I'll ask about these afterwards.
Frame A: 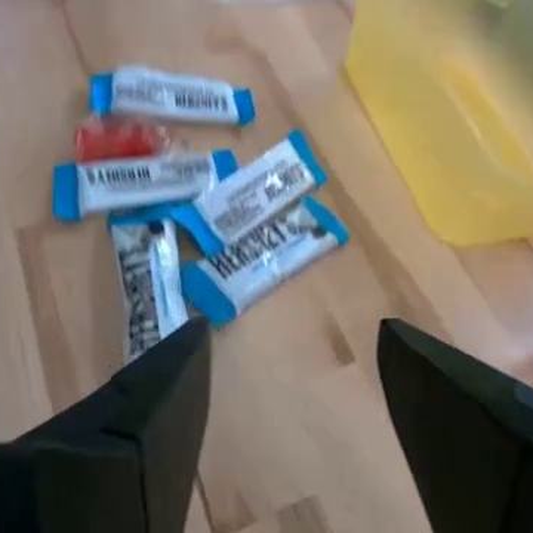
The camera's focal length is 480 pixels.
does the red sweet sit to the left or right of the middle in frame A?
left
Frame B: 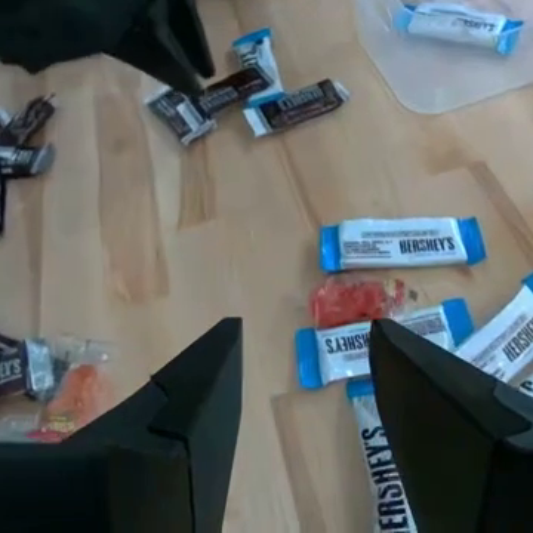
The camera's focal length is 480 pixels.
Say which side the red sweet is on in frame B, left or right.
right
